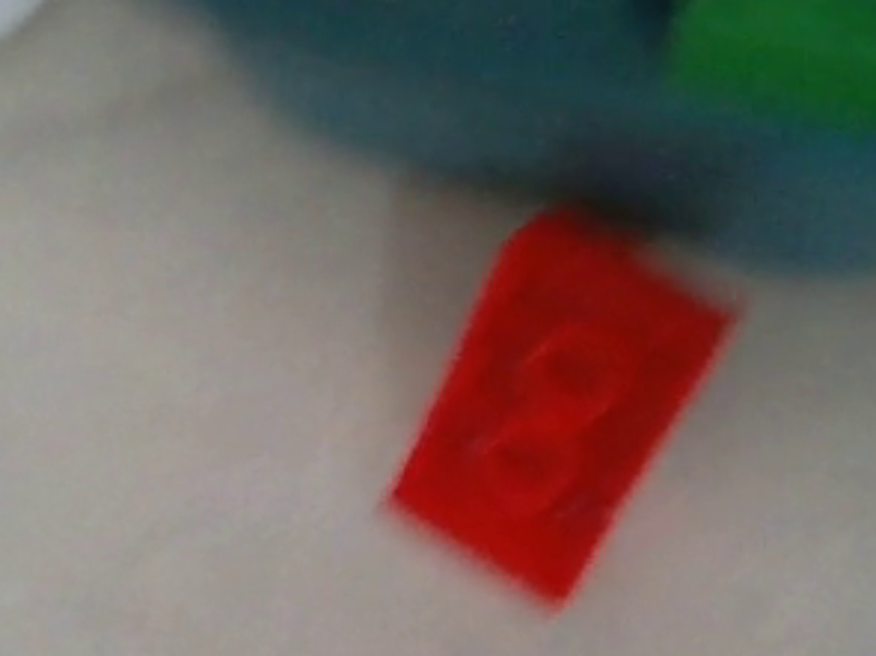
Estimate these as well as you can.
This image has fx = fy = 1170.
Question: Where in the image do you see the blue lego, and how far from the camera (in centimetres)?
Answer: I don't see any blue lego in this image.

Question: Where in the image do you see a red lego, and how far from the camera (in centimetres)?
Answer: (559, 402), 16 cm

